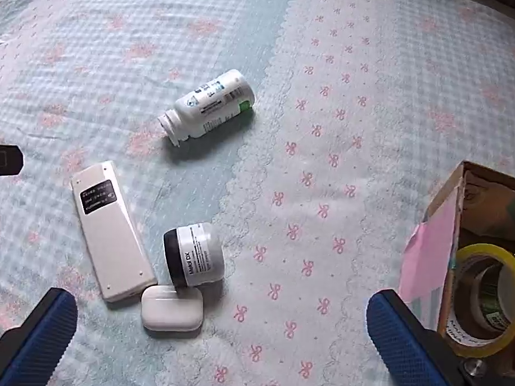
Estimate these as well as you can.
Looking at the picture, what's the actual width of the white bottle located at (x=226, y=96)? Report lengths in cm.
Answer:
Roughly 4.7 centimetres.
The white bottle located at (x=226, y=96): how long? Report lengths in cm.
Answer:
Roughly 10.6 centimetres.
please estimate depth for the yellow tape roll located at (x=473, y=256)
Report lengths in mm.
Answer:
Roughly 228 millimetres.
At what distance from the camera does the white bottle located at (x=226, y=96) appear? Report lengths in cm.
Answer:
Roughly 36.9 centimetres.
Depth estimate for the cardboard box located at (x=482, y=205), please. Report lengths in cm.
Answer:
Roughly 25.1 centimetres.
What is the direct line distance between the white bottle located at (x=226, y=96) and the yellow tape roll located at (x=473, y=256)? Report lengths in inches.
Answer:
Roughly 11.6 inches.
